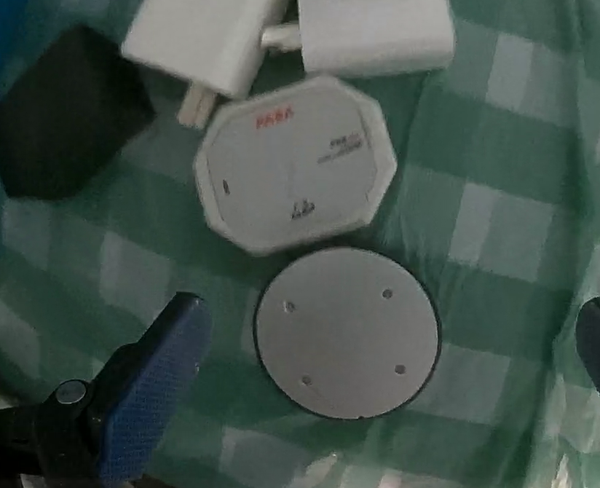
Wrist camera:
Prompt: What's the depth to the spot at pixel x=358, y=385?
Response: The camera is 17.9 centimetres from the spot at pixel x=358, y=385.

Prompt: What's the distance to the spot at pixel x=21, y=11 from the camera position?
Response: It's about 19.7 centimetres away.

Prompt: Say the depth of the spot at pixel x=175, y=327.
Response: Maybe 10.0 centimetres.

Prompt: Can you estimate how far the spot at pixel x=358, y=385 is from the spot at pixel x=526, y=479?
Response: Close to 10.7 centimetres.

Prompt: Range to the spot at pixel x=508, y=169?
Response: Around 17.5 centimetres.

